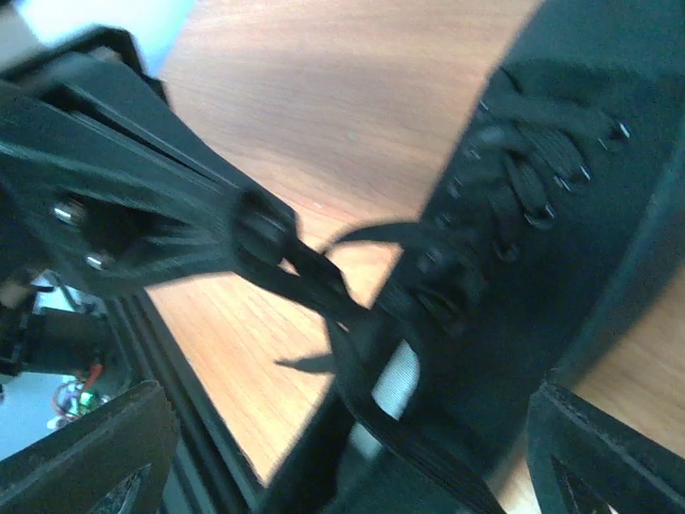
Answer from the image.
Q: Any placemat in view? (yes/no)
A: No
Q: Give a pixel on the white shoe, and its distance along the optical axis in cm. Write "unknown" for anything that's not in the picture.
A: unknown
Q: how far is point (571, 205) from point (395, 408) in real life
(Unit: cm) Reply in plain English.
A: Somewhere around 8.8 centimetres.
